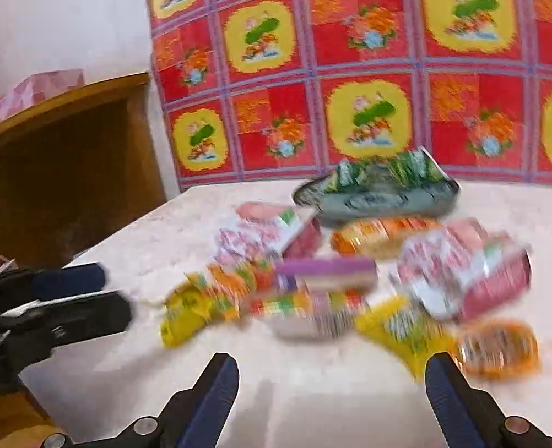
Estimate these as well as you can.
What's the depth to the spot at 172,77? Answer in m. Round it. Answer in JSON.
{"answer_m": 0.55}
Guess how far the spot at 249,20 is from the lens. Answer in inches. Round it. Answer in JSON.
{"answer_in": 17}
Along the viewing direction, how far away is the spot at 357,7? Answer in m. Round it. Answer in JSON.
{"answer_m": 0.37}
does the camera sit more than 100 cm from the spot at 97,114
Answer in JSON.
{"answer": false}
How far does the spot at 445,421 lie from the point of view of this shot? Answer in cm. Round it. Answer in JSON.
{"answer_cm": 8}
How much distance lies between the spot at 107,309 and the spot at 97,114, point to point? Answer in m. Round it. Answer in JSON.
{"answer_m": 0.60}
